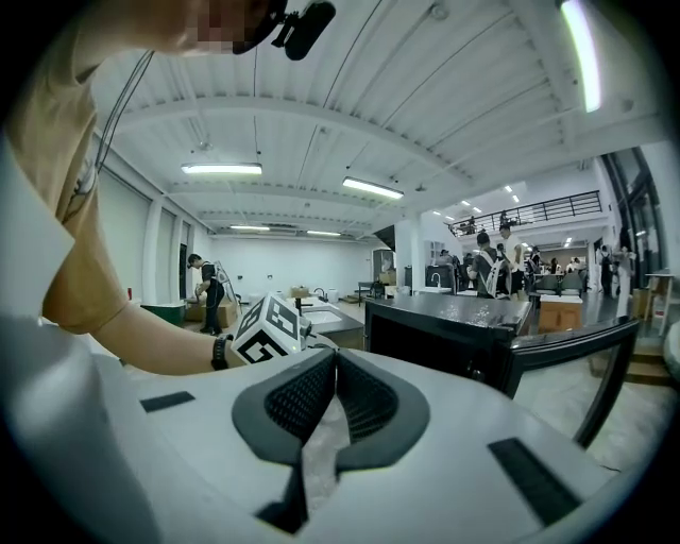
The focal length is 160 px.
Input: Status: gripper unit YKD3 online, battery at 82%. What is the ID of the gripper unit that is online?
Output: The gripper unit's ID is YKD3.
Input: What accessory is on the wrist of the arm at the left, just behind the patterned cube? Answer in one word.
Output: Watch
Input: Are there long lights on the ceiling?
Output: Yes, there are several.
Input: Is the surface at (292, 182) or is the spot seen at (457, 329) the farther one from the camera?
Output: the surface at (292, 182)
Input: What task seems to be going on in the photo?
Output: A person seems to be using a hand-held gripper near a black box-shaped appliance with its door open.
